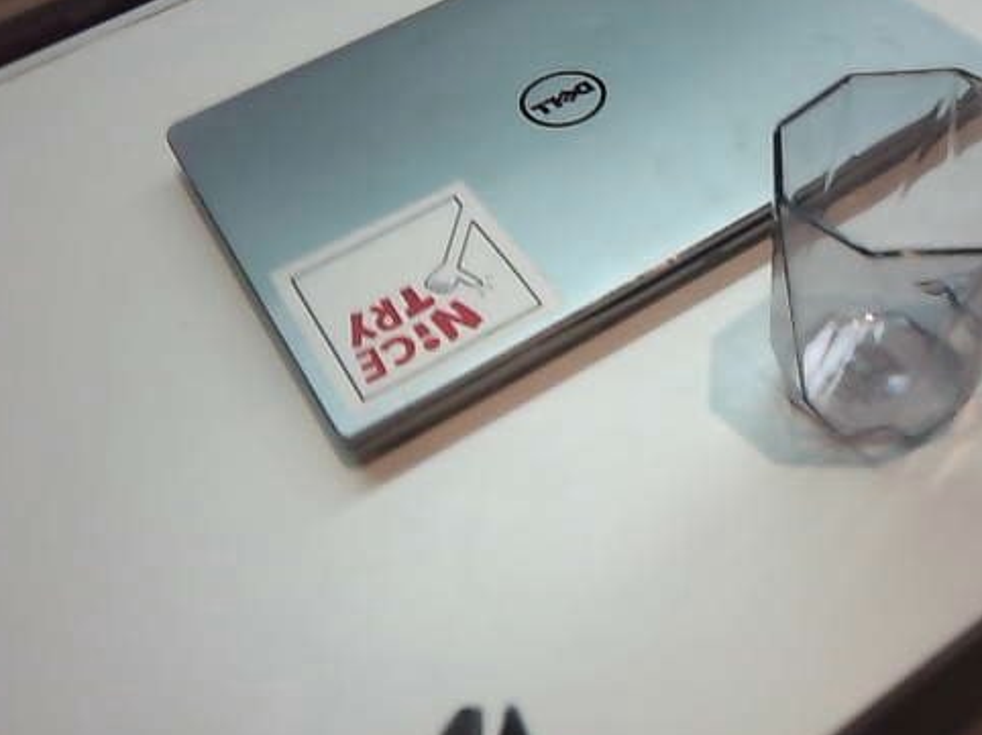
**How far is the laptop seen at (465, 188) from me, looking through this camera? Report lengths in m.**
About 0.396 m

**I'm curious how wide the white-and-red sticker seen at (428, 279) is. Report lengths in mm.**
About 85 mm

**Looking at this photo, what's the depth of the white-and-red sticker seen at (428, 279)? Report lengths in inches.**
About 14.5 in

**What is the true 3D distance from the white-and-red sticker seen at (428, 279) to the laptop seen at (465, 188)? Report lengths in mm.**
About 52 mm

